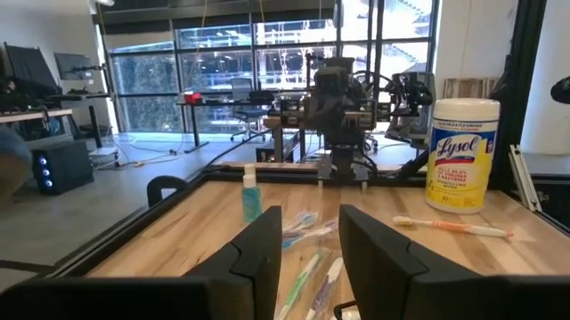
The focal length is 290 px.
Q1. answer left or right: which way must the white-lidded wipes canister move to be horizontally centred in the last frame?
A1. left

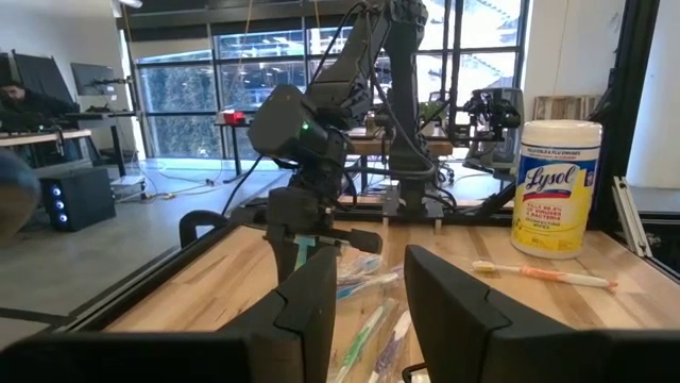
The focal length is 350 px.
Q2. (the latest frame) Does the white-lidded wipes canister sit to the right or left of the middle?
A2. right

